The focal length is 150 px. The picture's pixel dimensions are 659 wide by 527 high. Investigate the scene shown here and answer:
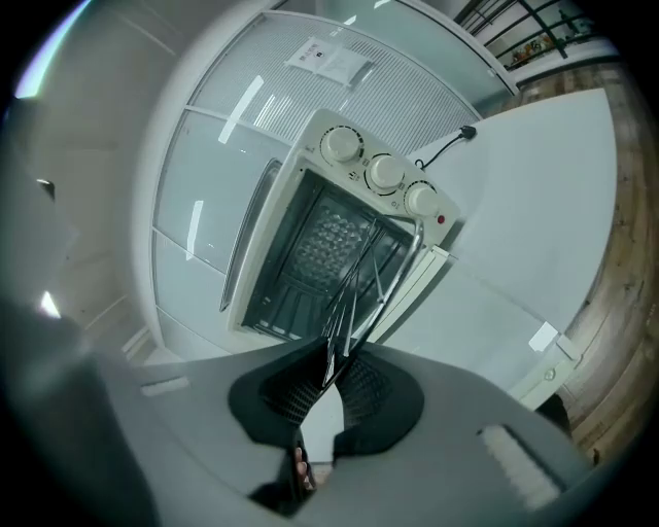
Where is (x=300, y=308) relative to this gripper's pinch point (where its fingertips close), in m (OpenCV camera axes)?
(-0.083, 0.079, 0.314)

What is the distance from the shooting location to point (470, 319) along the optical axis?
0.137m

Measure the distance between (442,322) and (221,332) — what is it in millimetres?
1917

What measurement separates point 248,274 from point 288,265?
25.3 cm

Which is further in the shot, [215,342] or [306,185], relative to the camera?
[215,342]

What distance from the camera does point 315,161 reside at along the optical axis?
0.538 feet

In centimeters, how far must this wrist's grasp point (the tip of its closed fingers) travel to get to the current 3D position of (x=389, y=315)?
16.4

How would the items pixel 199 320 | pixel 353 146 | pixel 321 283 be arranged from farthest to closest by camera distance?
pixel 199 320
pixel 321 283
pixel 353 146

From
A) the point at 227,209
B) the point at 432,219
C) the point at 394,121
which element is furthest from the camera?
the point at 227,209

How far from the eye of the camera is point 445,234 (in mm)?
198

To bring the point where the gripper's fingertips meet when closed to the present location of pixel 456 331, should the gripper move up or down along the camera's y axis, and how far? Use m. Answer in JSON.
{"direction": "down", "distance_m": 0.030}

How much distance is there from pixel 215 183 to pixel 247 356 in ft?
4.056

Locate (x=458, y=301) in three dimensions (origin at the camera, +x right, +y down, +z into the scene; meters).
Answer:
(0.159, 0.050, 0.161)

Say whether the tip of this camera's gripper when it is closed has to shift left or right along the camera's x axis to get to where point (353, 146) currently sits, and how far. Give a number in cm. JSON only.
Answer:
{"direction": "right", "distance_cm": 3.0}

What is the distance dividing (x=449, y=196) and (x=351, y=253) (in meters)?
0.295

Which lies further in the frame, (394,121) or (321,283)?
(394,121)

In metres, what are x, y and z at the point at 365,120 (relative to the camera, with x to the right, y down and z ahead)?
(0.193, -0.834, 0.728)

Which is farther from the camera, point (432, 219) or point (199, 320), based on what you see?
point (199, 320)

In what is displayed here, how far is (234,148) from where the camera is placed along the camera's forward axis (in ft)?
2.537

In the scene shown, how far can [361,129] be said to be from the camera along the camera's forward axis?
149 millimetres

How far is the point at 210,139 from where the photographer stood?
734mm

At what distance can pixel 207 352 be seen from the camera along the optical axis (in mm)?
1533

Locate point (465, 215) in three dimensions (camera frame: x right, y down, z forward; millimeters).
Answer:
(214, -73, 199)

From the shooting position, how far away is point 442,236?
199 millimetres

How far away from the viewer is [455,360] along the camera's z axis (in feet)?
0.418

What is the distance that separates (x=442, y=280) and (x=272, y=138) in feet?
3.572

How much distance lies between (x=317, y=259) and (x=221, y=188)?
941 millimetres
